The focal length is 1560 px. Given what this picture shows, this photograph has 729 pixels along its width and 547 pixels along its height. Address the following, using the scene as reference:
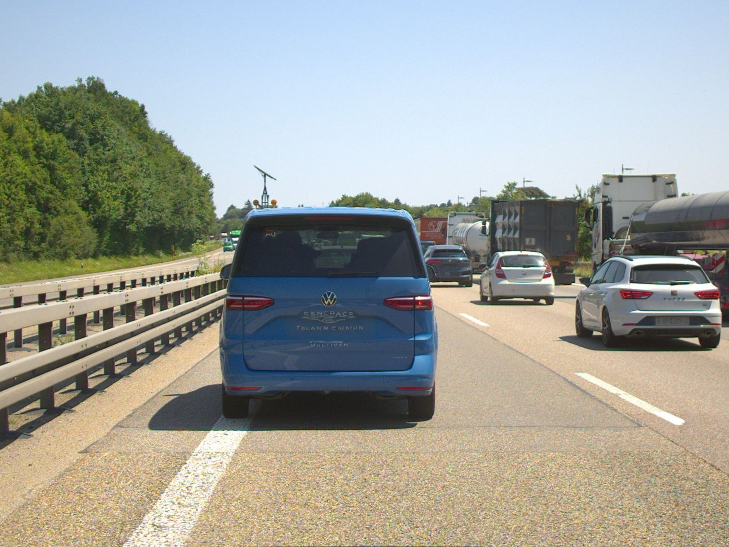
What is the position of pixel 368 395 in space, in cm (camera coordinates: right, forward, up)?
(4, 1271, -99)

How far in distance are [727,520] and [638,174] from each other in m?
41.6

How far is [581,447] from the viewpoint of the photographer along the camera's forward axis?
12.0 metres

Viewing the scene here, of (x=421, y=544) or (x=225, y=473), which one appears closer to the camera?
(x=421, y=544)

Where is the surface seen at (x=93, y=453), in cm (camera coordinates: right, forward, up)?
(-200, 1153, -132)

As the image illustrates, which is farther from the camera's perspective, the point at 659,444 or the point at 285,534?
the point at 659,444

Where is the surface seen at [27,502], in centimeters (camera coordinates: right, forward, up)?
(-203, 938, -137)

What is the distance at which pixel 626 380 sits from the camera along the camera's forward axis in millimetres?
18111

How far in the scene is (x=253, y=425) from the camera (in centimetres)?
1337

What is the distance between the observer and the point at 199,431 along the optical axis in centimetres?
1301

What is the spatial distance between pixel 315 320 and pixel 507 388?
15.7ft

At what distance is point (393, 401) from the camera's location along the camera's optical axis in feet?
43.3

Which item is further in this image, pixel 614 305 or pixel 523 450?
pixel 614 305

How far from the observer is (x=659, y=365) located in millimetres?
20304

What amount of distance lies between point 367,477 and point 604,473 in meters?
1.66

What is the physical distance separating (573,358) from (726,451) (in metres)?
9.49

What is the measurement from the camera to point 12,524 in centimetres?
863

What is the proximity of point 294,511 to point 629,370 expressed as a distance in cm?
1117

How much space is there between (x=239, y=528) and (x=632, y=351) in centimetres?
1545

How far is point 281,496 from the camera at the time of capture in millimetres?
9550

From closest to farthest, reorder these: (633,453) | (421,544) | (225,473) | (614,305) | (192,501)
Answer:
(421,544), (192,501), (225,473), (633,453), (614,305)

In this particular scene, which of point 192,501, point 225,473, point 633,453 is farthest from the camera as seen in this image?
point 633,453

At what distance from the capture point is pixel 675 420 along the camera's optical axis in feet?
45.3
